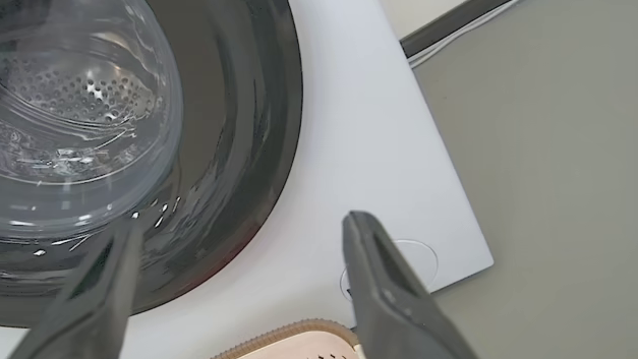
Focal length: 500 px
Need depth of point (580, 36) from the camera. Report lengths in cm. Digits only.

87.3

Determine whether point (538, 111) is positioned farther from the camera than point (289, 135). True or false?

true

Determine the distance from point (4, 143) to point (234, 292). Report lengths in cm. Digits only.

29.4

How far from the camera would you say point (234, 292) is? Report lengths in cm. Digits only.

57.1

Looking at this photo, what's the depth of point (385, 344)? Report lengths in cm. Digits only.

8.8

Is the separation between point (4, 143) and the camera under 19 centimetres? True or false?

false

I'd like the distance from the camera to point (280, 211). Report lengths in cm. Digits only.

51.9

